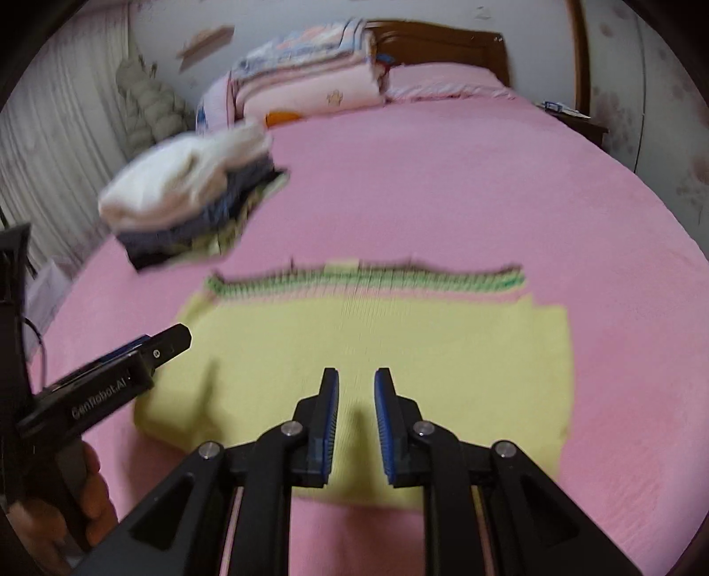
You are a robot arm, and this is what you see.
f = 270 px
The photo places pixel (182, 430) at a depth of 16.7 centimeters.
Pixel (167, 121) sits 108.7 centimeters from the camera.
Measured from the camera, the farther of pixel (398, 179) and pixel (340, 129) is pixel (340, 129).
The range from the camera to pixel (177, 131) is 120.1 centimeters.
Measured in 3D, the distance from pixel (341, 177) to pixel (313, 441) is 46.3 centimeters.
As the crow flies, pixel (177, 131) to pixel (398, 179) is 172.9 centimeters.
